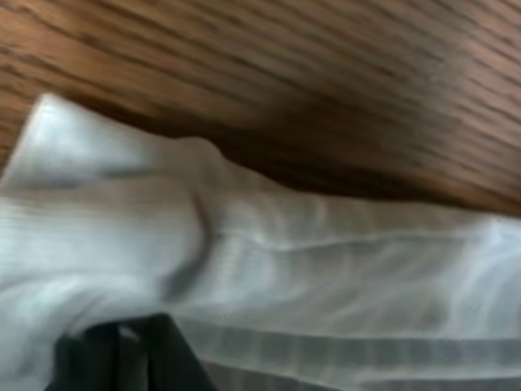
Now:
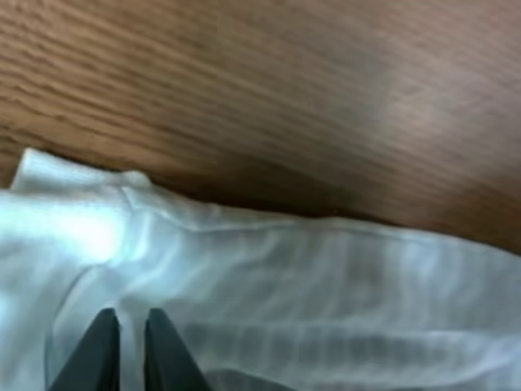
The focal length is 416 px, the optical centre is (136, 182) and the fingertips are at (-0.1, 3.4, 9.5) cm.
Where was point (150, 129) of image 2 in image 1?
[217, 61]
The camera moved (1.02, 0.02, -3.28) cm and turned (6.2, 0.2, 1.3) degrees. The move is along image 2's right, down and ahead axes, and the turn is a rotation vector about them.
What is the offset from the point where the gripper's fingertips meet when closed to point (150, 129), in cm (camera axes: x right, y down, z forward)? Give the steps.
Match in image 1: (217, 61)
Lens distortion: small
Corrected for the turn = (217, 61) rotated by (-6.2, -0.2, -1.3) degrees = (211, 107)
Shift in x = 211 - 150 = 61 px
Pixels from centre = 211 - 136 = 75 px
Depth = (focal length * move right - pixels from centre * move ahead) / shift = (416 * 1.02 - 75 * (-3.28)) / 61 = (424.32 - (-246)) / 61 = 670.32 / 61 = 11.0 cm
Right of the camera = (x - centre x) * depth / focal length = (150 - 136) * 11.0 / 416 = 0.4 cm
Down from the camera = (y - centre y) * depth / focal length = (129 - 182) * 11.0 / 416 = -1.4 cm
From the fingertips = (right, down, depth) - fingertips = (0.4, -1.4, 11.0) - (-0.1, 3.4, 9.5) = (0.5, -4.8, 1.5) cm
Between the fingers? no
